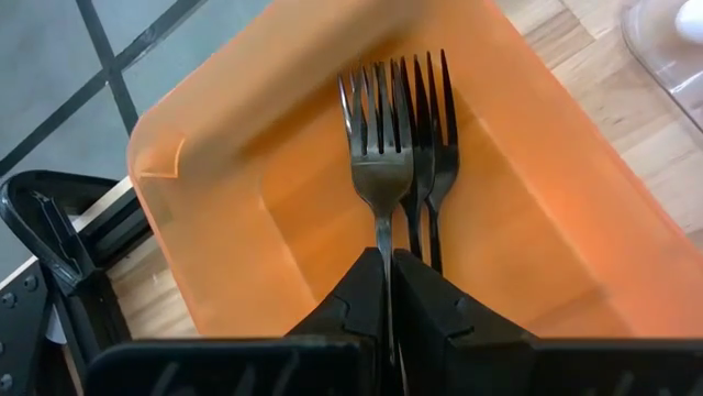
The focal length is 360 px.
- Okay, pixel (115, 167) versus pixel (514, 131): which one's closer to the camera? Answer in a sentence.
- Pixel (514, 131) is nearer the lens.
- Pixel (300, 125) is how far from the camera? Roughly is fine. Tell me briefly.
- Somewhere near 18 cm.
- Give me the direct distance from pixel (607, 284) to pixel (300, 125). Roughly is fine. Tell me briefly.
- Just about 15 cm.
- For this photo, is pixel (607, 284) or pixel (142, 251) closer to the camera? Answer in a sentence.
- It looks like pixel (607, 284) is nearer.
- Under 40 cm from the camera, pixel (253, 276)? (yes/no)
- yes
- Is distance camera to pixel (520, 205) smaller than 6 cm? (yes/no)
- no
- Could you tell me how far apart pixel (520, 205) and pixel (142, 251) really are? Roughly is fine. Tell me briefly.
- Around 20 cm, point to point.
